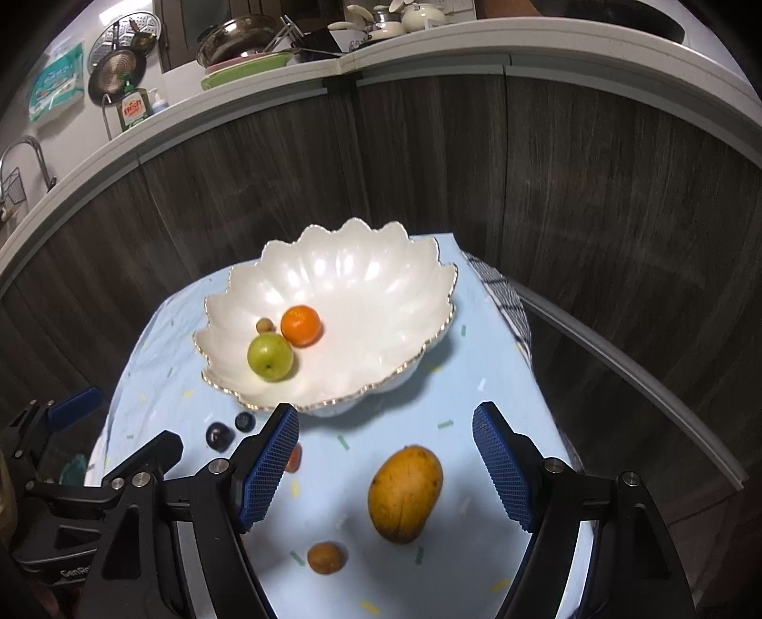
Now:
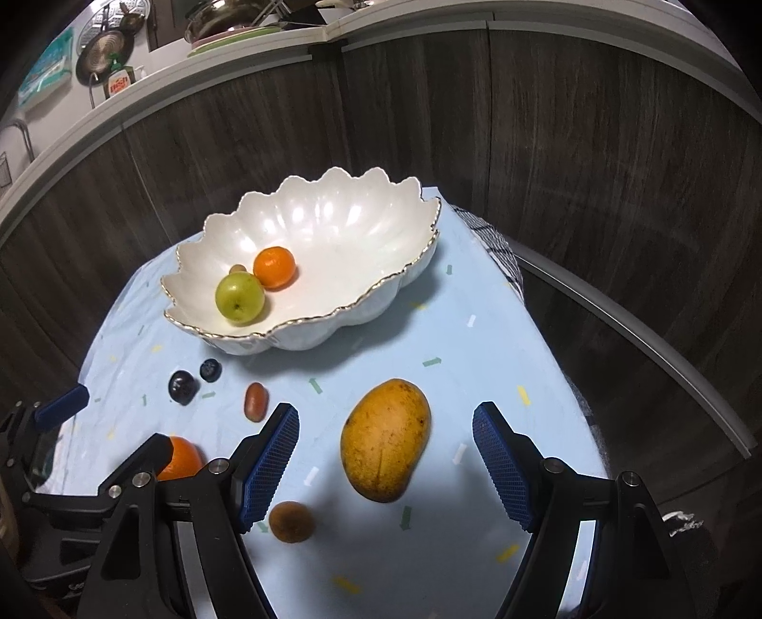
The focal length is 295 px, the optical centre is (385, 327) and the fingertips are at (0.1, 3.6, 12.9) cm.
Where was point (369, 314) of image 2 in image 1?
[393, 386]
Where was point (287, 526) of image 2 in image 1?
[325, 563]
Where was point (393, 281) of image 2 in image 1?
[415, 363]
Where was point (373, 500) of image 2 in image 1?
[394, 544]
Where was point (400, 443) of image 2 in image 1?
[417, 501]
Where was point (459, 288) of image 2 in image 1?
[472, 350]
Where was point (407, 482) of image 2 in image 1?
[422, 529]
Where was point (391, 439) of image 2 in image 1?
[410, 498]
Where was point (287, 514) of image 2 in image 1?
[324, 554]
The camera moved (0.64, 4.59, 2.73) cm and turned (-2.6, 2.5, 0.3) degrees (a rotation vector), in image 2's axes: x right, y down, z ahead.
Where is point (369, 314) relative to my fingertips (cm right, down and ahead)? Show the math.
In image 1: (393, 386)
Lens distortion: small
Corrected for the turn = (393, 386) rotated by (2.6, -2.5, -0.3) degrees = (380, 372)
Parallax in y = 372 - 314 = 58 px
Pixels from centre = 372 - 327 = 45 px
Depth = (focal length · move down - pixels from centre · move ahead) / parallax = (295 · 4.59 - 45 · 2.73) / 58 = (1354.05 - 122.85) / 58 = 1231.2 / 58 = 21.2 cm
Right of the camera = (x - centre x) · depth / focal length = (369 - 385) · 21.2 / 295 = -1.1 cm
Down from the camera = (y - centre y) · depth / focal length = (314 - 327) · 21.2 / 295 = -0.9 cm
From the fingertips = (right, down, depth) - fingertips = (-1.1, -0.9, 21.2) - (0.1, 3.6, 12.9) = (-1.2, -4.5, 8.3) cm
Between the fingers? no
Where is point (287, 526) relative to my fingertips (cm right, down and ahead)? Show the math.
In image 1: (325, 563)
Lens distortion: too large to triangulate
Depth ≈ 13.0 cm
Right of the camera ≈ -5.4 cm
Down from the camera ≈ 11.1 cm
From the fingertips = (right, down, depth) - fingertips = (-5.4, 11.1, 13.0) - (0.1, 3.6, 12.9) = (-5.5, 7.5, 0.1) cm
Between the fingers? no
